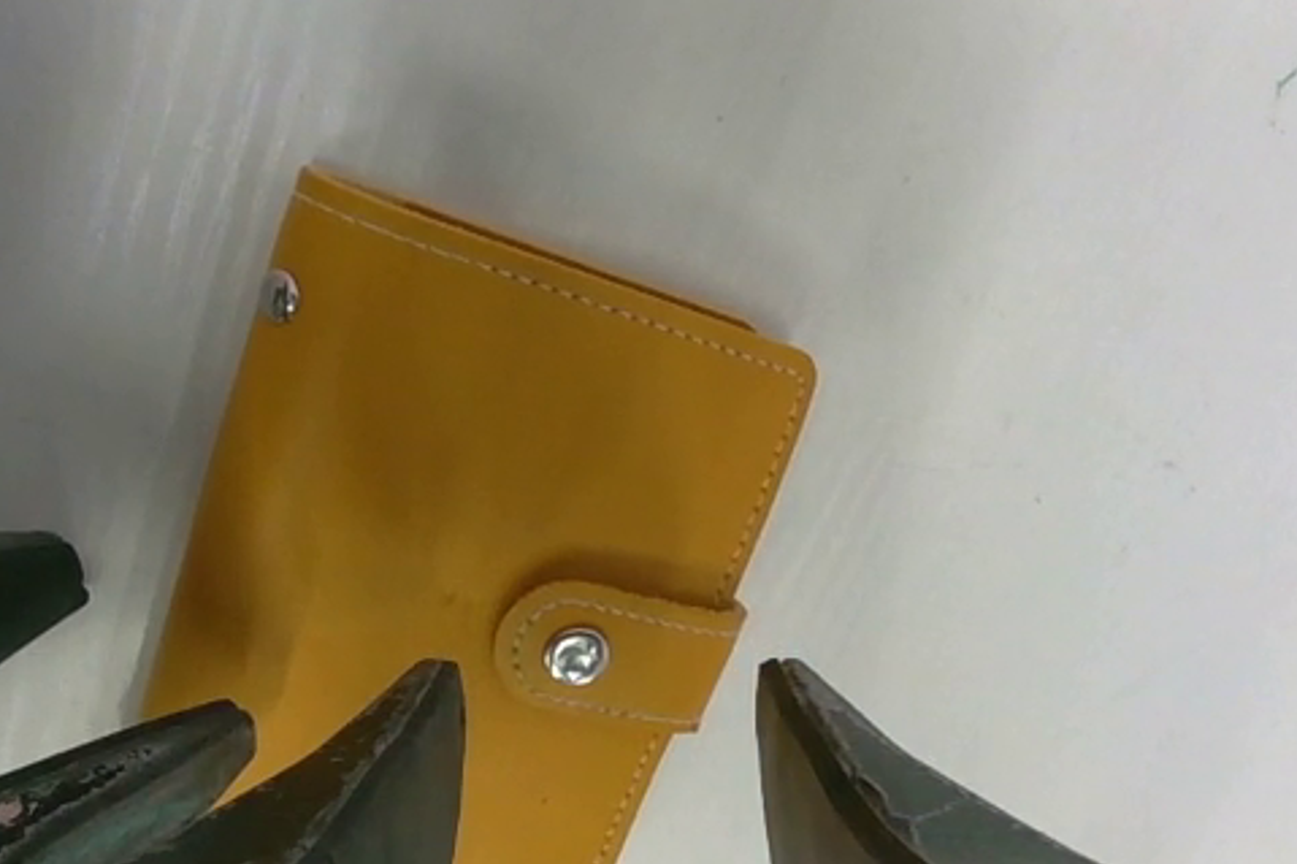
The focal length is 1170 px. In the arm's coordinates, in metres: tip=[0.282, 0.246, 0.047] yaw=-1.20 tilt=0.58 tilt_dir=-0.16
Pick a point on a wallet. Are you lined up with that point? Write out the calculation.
Wallet: pixel (510, 434)
Where the gripper would land: (559, 608)
Error right in the image ≈ -0.006 m
Error up in the image ≈ 0.027 m
Image right, in the arm's axes = (cos(yaw), sin(yaw)) = (cos(-1.20), sin(-1.20)) = (0.362, -0.932)
Image up, in the arm's axes = (-sin(yaw), cos(yaw)) = (0.932, 0.362)
Move = error right × image right + error up × image up = -0.006 × (0.362, -0.932) + 0.027 × (0.932, 0.362) = (0.023, 0.015) m
Goal = tip + move = (0.282, 0.246) + (0.023, 0.015) = (0.305, 0.261) m
Length of the move = √(0.023² + 0.015²) = 0.027 m
Lined up (within 0.02 m)? 0.027 ≥ 0.02, so no
